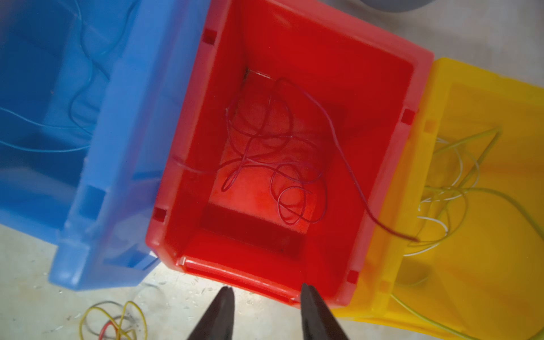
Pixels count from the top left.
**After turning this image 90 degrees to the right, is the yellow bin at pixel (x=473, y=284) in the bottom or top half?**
bottom

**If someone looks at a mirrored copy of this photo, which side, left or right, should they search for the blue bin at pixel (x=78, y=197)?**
right

